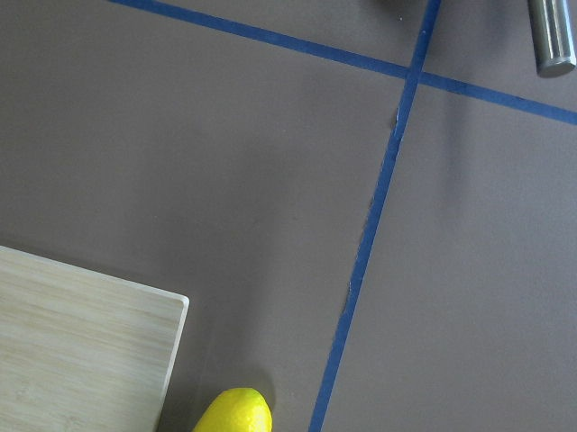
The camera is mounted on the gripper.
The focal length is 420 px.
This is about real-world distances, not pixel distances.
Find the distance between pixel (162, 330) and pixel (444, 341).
9.0 inches.
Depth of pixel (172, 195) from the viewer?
13.6 inches.
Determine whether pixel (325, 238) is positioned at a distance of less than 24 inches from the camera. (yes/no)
Yes.
